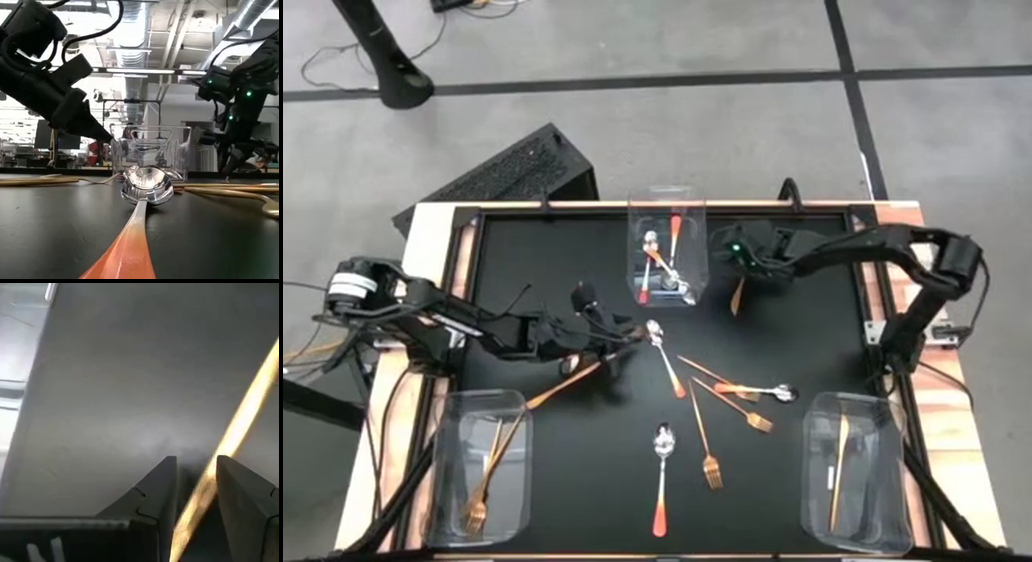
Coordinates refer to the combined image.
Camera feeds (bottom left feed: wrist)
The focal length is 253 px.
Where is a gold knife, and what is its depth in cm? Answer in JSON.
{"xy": [250, 399], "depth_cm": 13.9}
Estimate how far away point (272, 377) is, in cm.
14.1
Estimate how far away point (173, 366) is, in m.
0.150
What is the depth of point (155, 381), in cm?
15.0
